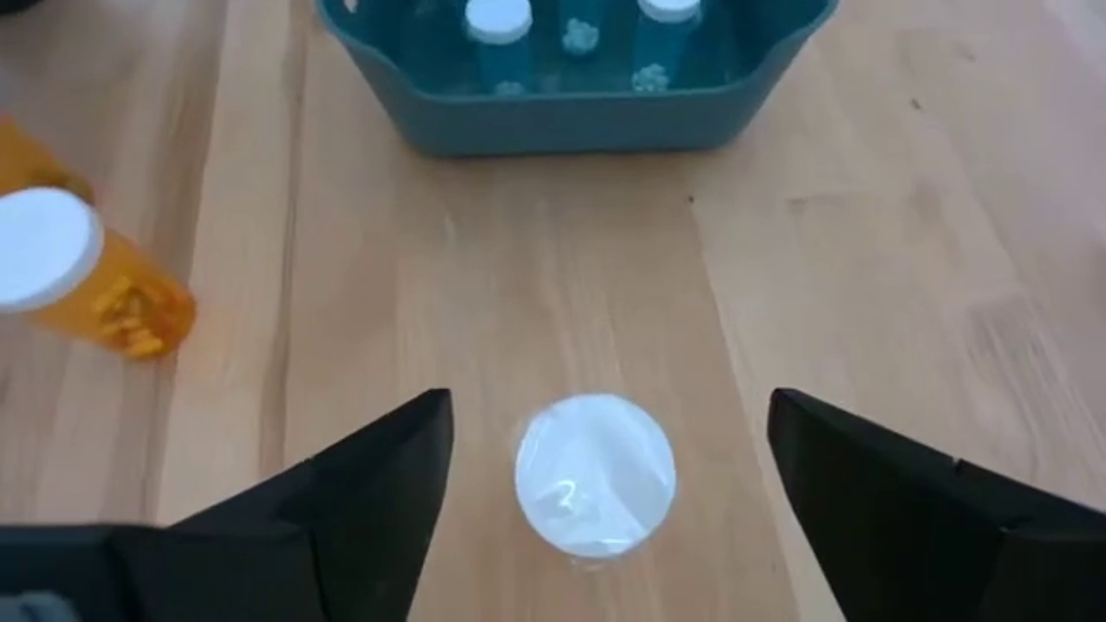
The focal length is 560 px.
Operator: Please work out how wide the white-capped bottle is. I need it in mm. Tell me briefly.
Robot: Somewhere near 45 millimeters.
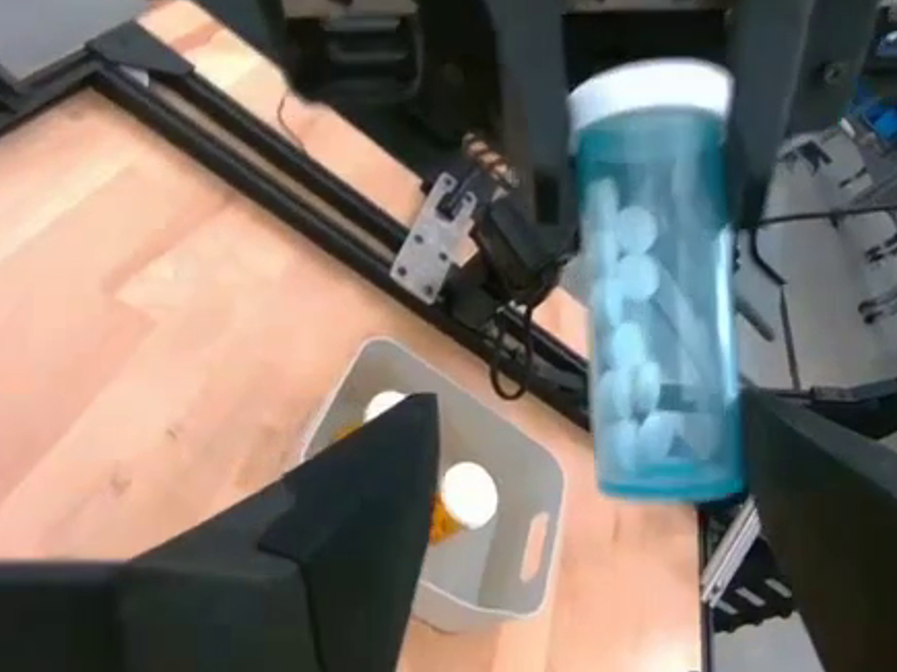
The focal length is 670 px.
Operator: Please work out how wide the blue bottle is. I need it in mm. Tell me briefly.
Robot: Somewhere near 22 millimeters.
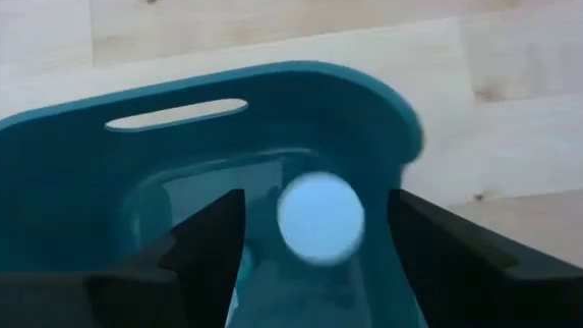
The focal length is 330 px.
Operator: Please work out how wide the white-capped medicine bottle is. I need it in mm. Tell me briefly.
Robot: Somewhere near 26 millimeters.
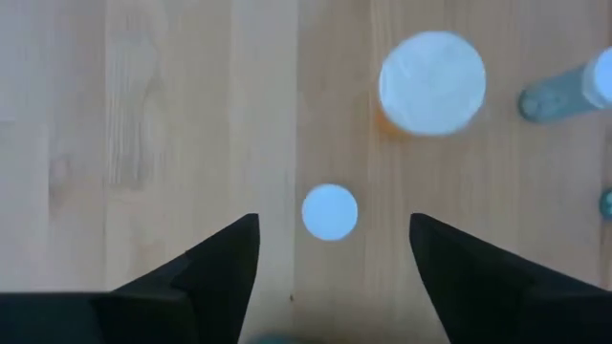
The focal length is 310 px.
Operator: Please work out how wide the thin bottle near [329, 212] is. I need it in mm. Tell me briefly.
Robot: Somewhere near 26 millimeters.
